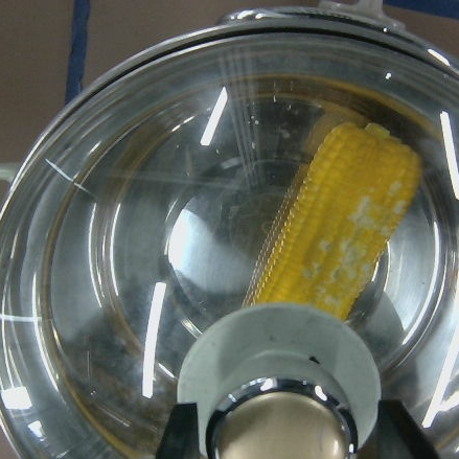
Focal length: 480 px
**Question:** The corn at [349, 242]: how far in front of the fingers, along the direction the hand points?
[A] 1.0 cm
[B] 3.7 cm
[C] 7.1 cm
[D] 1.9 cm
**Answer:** C

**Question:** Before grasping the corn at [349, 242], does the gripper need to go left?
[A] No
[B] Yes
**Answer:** A

